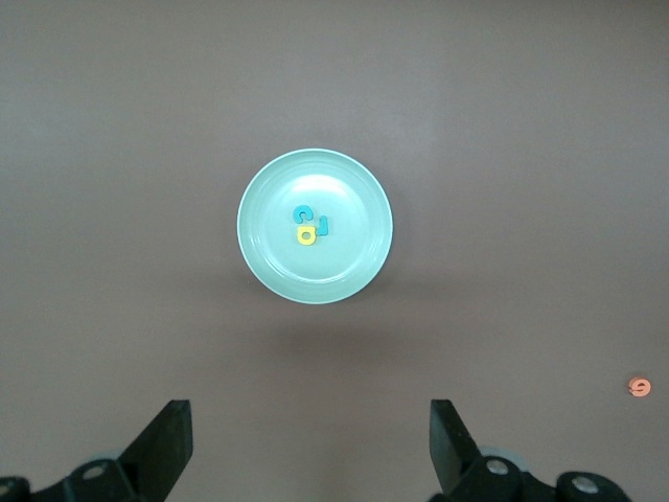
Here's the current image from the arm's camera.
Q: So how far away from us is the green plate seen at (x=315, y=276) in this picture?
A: 541 mm
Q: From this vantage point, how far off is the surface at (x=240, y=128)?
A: 522 mm
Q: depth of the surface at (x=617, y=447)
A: 577 mm
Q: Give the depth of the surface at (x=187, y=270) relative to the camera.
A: 552 mm
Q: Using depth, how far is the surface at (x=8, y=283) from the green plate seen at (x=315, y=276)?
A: 429 mm
